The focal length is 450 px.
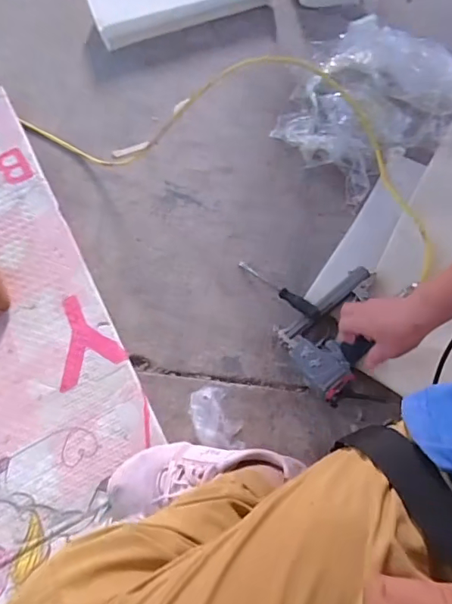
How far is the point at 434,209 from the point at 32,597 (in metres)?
0.765

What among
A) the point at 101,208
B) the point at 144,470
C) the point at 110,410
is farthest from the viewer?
the point at 101,208

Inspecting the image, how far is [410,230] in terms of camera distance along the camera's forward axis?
0.763 metres

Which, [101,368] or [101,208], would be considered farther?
[101,208]

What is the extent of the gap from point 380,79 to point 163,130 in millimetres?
454

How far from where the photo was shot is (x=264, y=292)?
746 millimetres

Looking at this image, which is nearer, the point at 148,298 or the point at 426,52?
the point at 148,298

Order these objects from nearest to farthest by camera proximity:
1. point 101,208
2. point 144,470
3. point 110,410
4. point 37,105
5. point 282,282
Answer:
point 144,470, point 110,410, point 282,282, point 101,208, point 37,105

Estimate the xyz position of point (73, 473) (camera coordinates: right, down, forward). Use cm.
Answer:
(-20.7, 22.9, 63.2)

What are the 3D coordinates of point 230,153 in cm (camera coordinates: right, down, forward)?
(0.9, -29.8, 87.3)

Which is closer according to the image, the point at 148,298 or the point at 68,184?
the point at 148,298

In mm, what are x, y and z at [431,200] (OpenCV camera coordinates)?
(364, -181, 790)

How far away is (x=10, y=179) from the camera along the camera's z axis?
847 mm

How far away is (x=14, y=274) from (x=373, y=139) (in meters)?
0.715

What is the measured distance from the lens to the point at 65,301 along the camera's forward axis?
2.421 ft

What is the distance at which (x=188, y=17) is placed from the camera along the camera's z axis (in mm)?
977

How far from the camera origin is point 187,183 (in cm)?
85.2

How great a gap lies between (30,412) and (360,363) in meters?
0.486

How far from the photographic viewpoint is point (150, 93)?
96.9cm

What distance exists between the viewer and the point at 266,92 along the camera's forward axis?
3.036 ft

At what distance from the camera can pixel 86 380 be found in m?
0.684

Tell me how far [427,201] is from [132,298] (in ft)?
1.784

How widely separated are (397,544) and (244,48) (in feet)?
3.477
